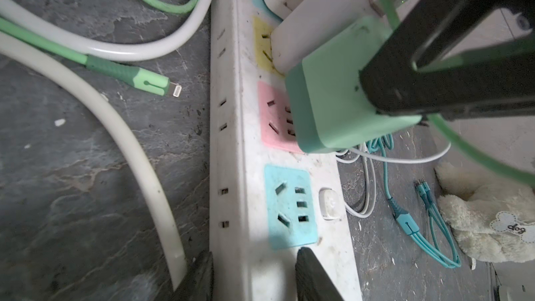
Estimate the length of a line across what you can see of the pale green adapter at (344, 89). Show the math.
True span ≈ 4.2 cm
Edge pixels: (328, 41), (363, 141)
Span in the image = √((363 - 328)² + (141 - 41)²) = 106 px
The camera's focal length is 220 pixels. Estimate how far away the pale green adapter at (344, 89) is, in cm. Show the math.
Depth = focal length · true span / span in the image = 220 · 4.2 / 106 = 8.7 cm
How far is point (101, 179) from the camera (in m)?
0.09
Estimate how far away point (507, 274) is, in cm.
51.1
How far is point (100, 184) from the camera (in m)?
0.09
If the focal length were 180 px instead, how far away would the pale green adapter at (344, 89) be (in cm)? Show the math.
Depth = focal length · true span / span in the image = 180 · 4.2 / 106 = 7.1 cm
